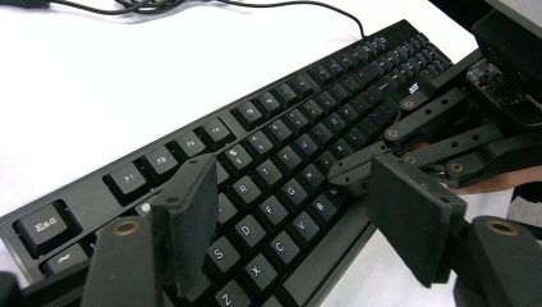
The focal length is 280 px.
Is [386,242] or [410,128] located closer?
[410,128]

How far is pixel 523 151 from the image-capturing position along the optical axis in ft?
0.435

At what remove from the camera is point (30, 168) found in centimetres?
14.8

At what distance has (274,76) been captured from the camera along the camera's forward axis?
0.249 metres

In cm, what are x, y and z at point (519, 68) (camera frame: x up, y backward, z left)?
(3.8, -12.3, -11.1)

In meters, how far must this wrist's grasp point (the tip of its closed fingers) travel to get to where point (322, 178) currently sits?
0.075

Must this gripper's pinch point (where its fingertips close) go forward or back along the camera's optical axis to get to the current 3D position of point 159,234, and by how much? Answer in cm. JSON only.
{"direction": "back", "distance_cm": 4.5}

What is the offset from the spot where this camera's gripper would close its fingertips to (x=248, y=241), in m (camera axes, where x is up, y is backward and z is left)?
(-0.039, -0.033, 0.021)

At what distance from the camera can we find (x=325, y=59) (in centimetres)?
25.1

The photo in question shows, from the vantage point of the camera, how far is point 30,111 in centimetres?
16.3

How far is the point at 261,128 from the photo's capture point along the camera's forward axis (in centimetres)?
18.8

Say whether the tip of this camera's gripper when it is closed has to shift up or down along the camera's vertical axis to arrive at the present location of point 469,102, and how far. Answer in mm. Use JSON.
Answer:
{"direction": "up", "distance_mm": 36}

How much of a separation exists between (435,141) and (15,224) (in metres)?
0.227

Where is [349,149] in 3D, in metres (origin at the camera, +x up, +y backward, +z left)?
(0.003, -0.205, -0.058)

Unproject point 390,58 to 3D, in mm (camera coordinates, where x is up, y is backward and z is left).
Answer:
(100, -289, -125)

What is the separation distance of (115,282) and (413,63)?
335mm

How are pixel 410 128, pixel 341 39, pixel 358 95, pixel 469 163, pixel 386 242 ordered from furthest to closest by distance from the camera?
pixel 341 39 > pixel 358 95 > pixel 386 242 > pixel 410 128 > pixel 469 163

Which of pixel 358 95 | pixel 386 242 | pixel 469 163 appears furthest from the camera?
pixel 358 95

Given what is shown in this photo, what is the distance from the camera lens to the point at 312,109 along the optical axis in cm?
21.1

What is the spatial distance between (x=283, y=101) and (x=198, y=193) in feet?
0.452

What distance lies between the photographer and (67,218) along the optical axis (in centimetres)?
12.6

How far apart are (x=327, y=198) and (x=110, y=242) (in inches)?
5.40

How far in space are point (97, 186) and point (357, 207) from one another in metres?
0.152

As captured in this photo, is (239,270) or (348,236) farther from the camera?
(348,236)

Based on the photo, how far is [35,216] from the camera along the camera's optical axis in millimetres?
121

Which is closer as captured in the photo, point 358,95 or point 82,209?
point 82,209
